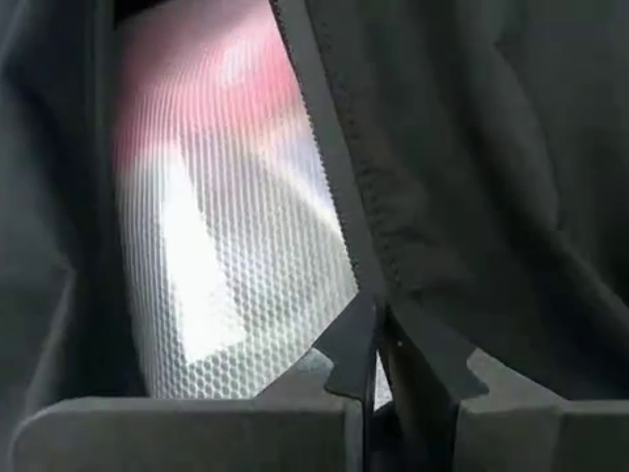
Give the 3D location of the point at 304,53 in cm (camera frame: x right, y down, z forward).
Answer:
(-0.2, -4.8, 11.1)

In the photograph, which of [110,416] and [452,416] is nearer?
[110,416]

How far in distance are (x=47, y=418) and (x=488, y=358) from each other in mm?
60

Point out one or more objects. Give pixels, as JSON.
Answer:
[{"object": "mesh pouch", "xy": [223, 236]}]

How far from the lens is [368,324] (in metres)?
0.085

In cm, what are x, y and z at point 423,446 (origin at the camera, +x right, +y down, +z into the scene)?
(1.9, 3.7, 7.3)

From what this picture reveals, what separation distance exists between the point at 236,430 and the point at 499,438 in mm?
29

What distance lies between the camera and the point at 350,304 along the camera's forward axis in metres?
0.097

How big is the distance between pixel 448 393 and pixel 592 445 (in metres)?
0.027

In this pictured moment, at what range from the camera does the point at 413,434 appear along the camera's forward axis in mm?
79

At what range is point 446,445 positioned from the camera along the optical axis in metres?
0.061

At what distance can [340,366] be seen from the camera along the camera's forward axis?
6.7 centimetres

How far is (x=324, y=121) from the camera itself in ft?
0.354

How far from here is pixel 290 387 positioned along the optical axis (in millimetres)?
61

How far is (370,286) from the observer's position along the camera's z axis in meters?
0.100

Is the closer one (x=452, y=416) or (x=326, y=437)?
(x=326, y=437)

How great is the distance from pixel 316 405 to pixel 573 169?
0.181 m
